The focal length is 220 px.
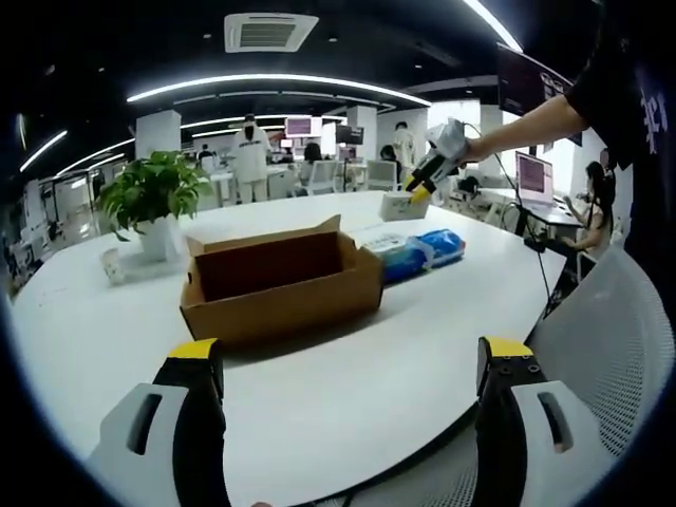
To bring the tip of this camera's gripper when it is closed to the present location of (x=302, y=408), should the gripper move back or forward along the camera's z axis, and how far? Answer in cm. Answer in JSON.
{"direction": "forward", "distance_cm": 7.1}

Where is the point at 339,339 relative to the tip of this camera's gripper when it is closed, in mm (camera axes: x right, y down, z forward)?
(-9, 84, 175)

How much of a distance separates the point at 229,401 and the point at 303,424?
0.301 ft

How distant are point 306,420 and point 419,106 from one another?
6909 millimetres

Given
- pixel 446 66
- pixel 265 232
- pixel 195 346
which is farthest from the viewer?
pixel 446 66

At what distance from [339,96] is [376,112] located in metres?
1.585

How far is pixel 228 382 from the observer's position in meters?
0.210

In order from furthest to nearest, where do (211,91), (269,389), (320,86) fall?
(320,86), (211,91), (269,389)

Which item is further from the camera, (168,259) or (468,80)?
(468,80)

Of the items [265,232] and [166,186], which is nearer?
[166,186]

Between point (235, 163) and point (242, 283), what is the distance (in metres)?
2.692

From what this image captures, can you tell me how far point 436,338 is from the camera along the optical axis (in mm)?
295

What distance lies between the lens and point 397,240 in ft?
1.527

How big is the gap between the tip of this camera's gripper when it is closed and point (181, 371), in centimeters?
9.1

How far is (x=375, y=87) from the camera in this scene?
428.2 centimetres

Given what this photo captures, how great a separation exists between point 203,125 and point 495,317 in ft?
24.294

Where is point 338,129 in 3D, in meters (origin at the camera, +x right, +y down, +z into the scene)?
(-0.162, -2.093, 3.679)

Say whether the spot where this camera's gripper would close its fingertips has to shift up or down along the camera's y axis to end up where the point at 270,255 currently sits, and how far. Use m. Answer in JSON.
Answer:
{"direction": "up", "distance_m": 0.032}

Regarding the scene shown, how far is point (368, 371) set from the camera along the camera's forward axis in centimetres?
24.8

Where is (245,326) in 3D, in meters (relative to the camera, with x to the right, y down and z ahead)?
(-0.132, 0.106, 0.255)

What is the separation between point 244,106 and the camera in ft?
16.204

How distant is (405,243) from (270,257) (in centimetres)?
26.5

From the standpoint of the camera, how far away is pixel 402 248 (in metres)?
0.437

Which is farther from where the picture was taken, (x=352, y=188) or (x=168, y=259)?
(x=352, y=188)

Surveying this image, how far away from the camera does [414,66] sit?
10.984 ft

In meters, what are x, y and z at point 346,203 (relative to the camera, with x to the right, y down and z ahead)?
(-0.003, -0.203, 1.077)

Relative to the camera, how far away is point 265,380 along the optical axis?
22.4cm
